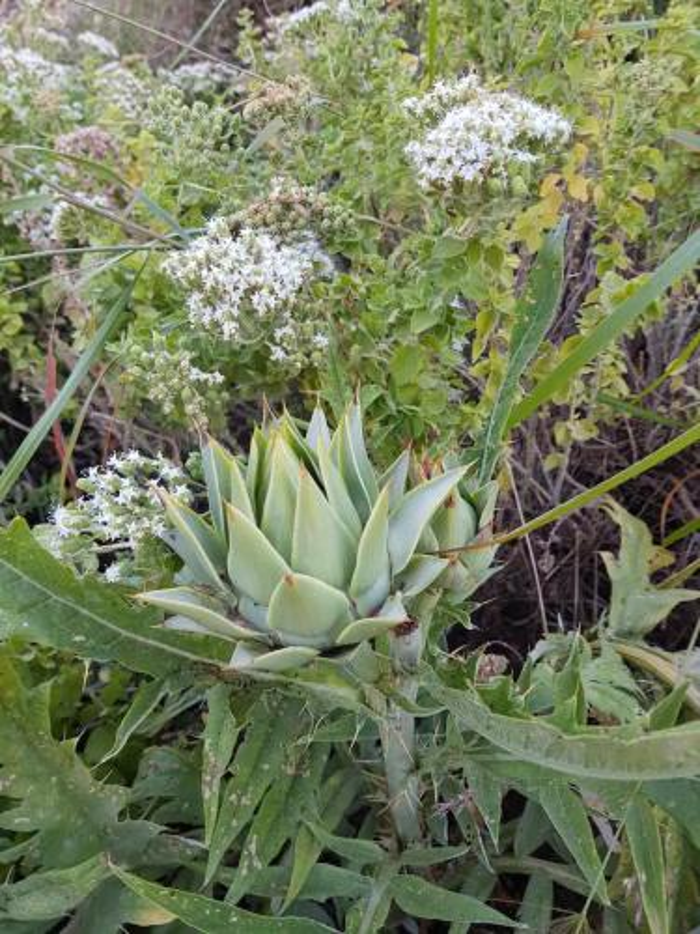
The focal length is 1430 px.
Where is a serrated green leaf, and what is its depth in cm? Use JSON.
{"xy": [525, 340], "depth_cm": 49.8}
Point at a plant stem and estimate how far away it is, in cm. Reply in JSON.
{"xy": [406, 729], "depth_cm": 48.0}
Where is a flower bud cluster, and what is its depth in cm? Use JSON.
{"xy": [245, 281], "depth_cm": 52.2}
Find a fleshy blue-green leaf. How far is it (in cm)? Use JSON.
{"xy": [372, 559], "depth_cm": 40.8}
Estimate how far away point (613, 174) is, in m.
0.598
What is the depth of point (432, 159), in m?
0.515
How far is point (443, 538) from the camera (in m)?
0.432
